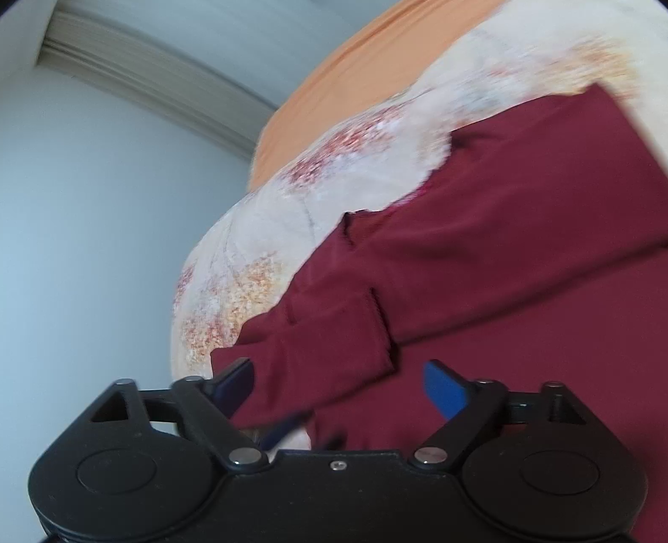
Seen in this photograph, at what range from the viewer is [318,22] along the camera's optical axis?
1656 mm

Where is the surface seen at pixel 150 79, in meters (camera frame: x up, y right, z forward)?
(1.441, -1.352, 1.734)

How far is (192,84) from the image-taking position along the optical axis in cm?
187.0

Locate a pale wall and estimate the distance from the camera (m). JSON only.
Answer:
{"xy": [102, 208], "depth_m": 1.401}

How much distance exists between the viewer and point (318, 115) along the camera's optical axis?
0.854 m

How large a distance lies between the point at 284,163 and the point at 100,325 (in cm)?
114.0

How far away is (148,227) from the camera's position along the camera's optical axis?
1596 millimetres

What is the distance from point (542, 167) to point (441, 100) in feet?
0.567

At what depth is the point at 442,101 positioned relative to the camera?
31.1 cm

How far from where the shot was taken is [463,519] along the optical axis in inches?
1.43

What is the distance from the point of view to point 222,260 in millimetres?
551

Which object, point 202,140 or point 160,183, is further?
point 202,140

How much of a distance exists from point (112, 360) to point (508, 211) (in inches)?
61.01

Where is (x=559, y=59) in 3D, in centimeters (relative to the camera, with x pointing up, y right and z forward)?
(24.6, 25.2, 22.8)

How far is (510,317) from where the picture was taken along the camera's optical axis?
211mm

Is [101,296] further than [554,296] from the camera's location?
Yes

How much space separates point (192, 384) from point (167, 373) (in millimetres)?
1535

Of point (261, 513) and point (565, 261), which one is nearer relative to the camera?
point (261, 513)
